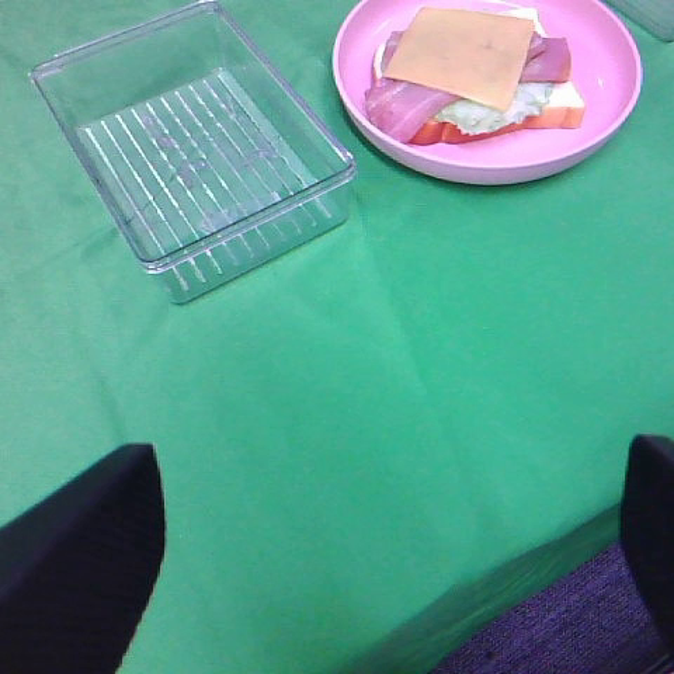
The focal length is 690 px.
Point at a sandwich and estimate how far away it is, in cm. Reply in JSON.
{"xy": [466, 76], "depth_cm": 46.1}
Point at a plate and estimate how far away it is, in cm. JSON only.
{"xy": [607, 69], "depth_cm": 49.5}
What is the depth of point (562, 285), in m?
0.417
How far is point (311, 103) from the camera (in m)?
0.497
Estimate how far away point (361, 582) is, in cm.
32.9
